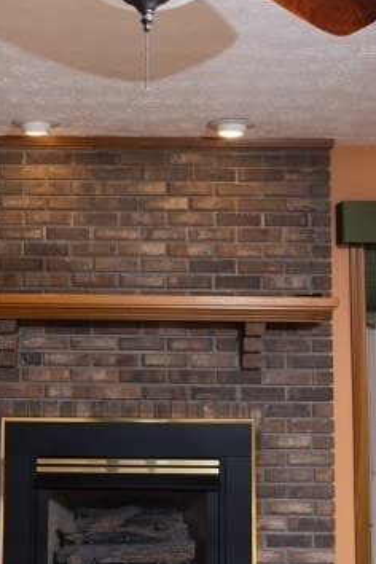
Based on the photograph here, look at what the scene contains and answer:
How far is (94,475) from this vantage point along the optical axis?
13.0 ft

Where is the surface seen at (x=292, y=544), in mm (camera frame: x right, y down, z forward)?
(425, 1074, 3990)

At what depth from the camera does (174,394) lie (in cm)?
401

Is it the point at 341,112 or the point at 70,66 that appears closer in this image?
the point at 70,66

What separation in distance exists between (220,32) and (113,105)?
88 cm

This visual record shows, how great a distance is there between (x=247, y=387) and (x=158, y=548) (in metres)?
0.75

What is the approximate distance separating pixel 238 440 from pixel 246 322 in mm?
495

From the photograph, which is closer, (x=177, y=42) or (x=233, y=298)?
(x=177, y=42)

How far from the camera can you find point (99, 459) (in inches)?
156

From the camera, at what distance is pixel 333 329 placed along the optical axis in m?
4.16

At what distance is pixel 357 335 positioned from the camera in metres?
4.18

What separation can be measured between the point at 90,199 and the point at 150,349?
0.68m

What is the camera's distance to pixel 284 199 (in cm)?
409

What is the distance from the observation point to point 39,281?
158 inches

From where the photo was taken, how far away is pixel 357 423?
4.15 metres

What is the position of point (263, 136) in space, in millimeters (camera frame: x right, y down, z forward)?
(309, -600, 3964)

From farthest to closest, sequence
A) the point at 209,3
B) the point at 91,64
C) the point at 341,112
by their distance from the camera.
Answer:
the point at 341,112
the point at 91,64
the point at 209,3

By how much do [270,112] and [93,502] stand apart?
1794mm

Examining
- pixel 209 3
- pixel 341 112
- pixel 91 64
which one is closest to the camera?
pixel 209 3

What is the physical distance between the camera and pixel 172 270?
4.04 m

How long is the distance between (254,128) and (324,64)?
0.84 meters

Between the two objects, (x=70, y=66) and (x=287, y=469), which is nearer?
(x=70, y=66)

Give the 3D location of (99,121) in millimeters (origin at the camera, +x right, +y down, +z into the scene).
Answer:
(-347, -627, 3730)
